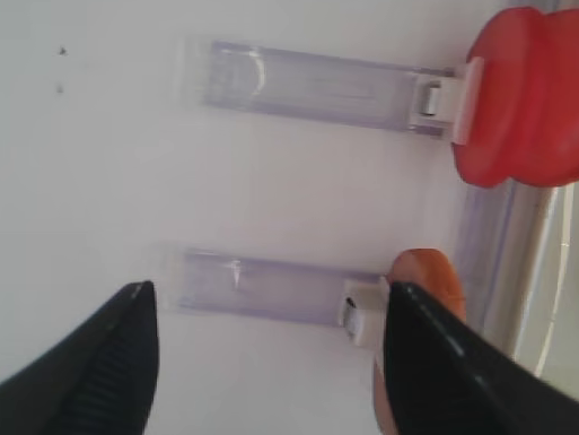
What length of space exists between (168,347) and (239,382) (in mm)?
46

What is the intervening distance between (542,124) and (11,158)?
0.870 feet

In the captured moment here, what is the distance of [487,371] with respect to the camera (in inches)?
3.32

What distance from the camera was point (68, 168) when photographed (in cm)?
29.6

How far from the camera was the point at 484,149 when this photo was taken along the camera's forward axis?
0.241 metres

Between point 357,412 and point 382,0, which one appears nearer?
point 382,0

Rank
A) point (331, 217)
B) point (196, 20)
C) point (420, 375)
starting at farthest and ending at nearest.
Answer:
point (331, 217), point (196, 20), point (420, 375)

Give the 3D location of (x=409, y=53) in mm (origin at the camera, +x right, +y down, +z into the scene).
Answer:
(63, -86, 289)

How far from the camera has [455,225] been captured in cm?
31.2

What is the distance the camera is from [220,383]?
327mm

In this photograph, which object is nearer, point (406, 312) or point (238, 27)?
point (406, 312)

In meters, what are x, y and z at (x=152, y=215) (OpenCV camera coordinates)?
(-0.075, -0.001, 0.303)

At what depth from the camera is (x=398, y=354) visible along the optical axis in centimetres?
11.2

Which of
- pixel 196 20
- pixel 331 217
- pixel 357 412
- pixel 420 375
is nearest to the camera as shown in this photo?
pixel 420 375

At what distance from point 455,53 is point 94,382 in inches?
10.30

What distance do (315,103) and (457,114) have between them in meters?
0.075

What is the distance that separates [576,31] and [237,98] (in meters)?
0.159

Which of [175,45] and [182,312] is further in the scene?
[182,312]

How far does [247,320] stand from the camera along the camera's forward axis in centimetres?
31.9

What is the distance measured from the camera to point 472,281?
0.319 metres

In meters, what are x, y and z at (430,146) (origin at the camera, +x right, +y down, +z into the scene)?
(0.077, -0.039, 0.302)

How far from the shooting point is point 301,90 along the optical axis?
0.292m

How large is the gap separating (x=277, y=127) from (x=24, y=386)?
232 millimetres
